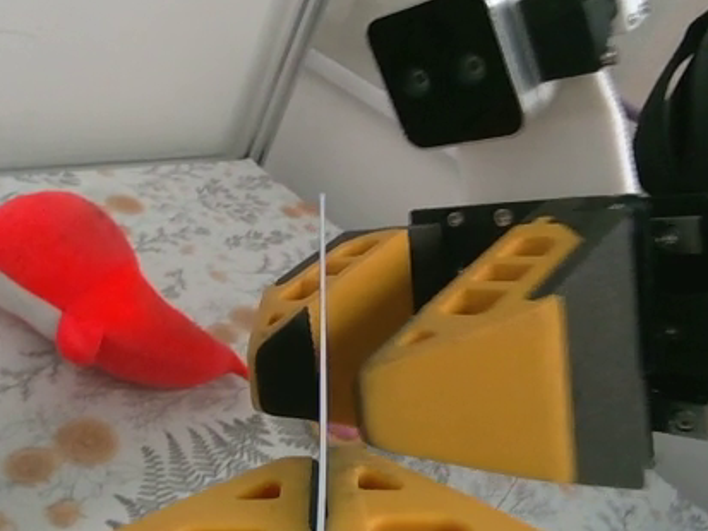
Q1. The spot at [175, 516] or the spot at [136, 286], farther from camera?
A1. the spot at [136, 286]

Q2. What depth does the camera see the spot at [583, 346] at? In centimetres, please.
A2. approximately 12.9 cm

Q3. Find the depth of the spot at [594, 413]. In centimetres, please.
A3. approximately 13.0 cm

Q4. How much distance separates the camera from the spot at [162, 172]? In centimetres, please.
A4. approximately 80.4 cm

Q5. How far back from the lens is the spot at [683, 83]? In centimetres, please.
A5. approximately 22.9 cm

Q6. the depth at the spot at [26, 420]? In centimetres, please.
A6. approximately 43.1 cm

